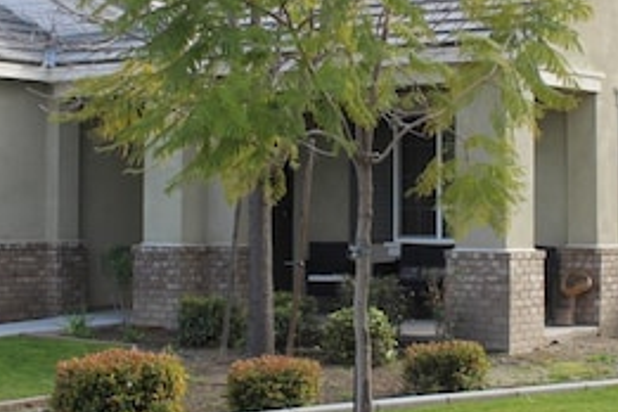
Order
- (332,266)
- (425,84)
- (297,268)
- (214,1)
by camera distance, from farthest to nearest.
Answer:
(332,266) > (297,268) > (425,84) > (214,1)

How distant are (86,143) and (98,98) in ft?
21.9

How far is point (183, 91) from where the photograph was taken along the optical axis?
31.3ft

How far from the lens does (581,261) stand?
18.7 meters

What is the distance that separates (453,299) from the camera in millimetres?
17376

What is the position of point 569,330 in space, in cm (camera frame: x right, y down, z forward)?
(309, 147, 1836)

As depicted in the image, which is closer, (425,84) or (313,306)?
(425,84)

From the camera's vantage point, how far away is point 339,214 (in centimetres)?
2086

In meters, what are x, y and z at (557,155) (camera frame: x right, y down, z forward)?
(3.06, -0.63, 18.93)

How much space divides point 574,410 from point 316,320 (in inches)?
221

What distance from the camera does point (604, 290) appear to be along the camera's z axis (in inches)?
735

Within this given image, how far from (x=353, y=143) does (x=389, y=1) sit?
1.19 meters

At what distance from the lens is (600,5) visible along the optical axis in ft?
60.4

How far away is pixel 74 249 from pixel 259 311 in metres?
5.22

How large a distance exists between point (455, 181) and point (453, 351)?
192 inches

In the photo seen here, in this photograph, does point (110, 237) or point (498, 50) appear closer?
point (498, 50)

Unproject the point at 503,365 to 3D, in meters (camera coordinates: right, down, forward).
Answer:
(2.02, 1.66, 16.17)

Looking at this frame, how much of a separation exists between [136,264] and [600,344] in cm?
586

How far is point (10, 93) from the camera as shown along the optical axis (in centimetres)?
2036

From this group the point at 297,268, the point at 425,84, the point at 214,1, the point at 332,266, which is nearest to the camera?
the point at 214,1

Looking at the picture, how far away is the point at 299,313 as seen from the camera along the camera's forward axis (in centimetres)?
1756

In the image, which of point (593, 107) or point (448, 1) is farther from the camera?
point (593, 107)

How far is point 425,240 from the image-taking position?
2009 cm
